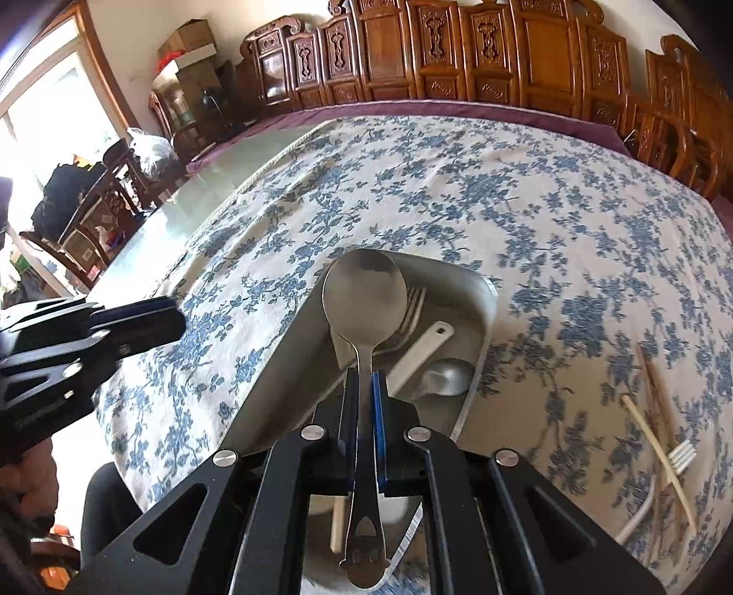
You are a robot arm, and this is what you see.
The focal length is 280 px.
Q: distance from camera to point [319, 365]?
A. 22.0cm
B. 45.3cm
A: A. 22.0cm
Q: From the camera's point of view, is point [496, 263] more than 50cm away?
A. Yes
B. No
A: B. No
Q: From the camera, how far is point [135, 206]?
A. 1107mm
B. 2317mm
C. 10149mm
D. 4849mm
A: A. 1107mm
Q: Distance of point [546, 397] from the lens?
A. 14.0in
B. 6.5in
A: B. 6.5in
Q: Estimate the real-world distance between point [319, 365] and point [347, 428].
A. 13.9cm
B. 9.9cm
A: A. 13.9cm
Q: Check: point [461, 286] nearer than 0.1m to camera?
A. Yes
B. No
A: B. No
